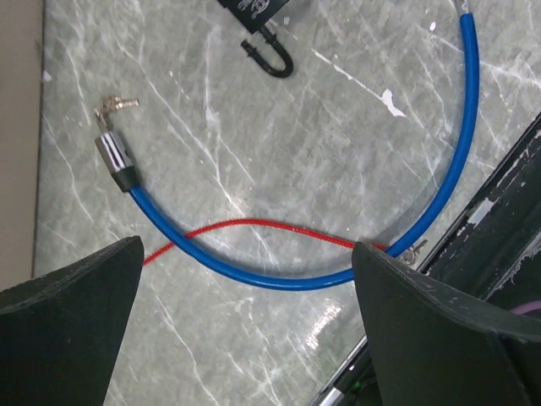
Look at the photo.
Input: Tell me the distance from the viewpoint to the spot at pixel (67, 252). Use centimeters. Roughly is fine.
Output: Approximately 39 centimetres
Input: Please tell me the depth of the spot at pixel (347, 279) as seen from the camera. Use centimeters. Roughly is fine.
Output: Approximately 35 centimetres
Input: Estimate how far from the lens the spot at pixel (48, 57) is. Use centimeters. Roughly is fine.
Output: Approximately 38 centimetres
